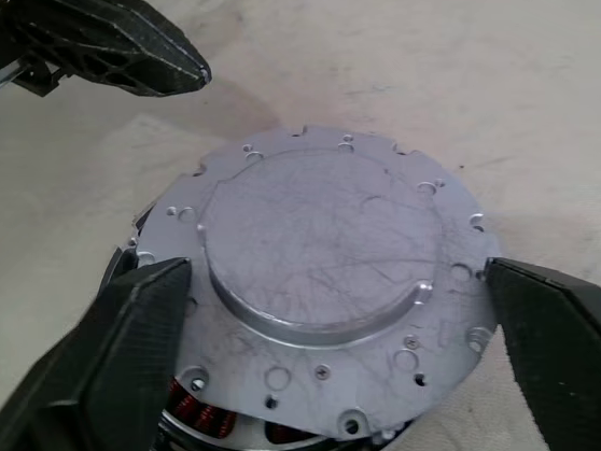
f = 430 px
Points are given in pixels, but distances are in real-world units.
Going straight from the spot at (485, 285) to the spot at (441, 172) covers three centimetres.
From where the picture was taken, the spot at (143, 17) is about fourteen centimetres away.
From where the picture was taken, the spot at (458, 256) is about ten centimetres away.
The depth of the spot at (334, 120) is nineteen centimetres.
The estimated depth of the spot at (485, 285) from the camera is ten centimetres.
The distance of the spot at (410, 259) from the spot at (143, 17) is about eleven centimetres.
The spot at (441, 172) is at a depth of twelve centimetres.
